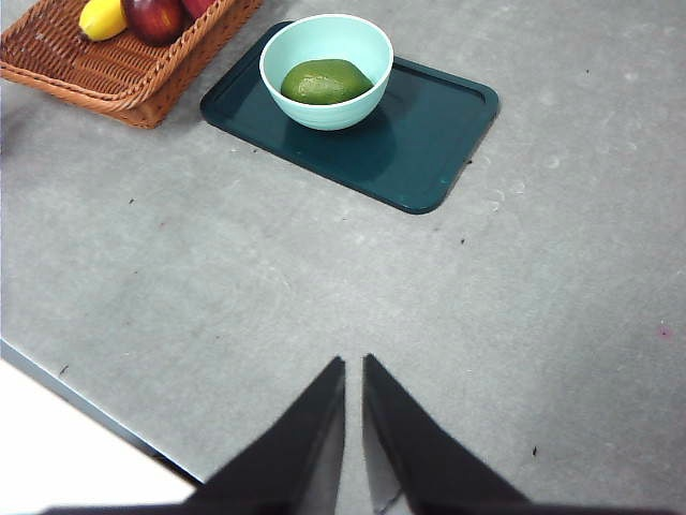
Q1. Does the camera see the spot at pixel (392, 454) at a greater distance than the spot at pixel (566, 124)? Format: JSON
A1. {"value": false}

Q2. Tell me the distance from the camera to the spot at pixel (382, 78). I need it in inches. Format: JSON
A2. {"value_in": 16.5}

Q3. How far is the spot at pixel (604, 203) from me, looking through this camera? I need it in inches. Format: JSON
A3. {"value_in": 16.5}

Q4. I'm wondering how far the spot at pixel (105, 189) is from the spot at pixel (566, 124). I need it in inches. Format: JSON
A4. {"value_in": 17.4}

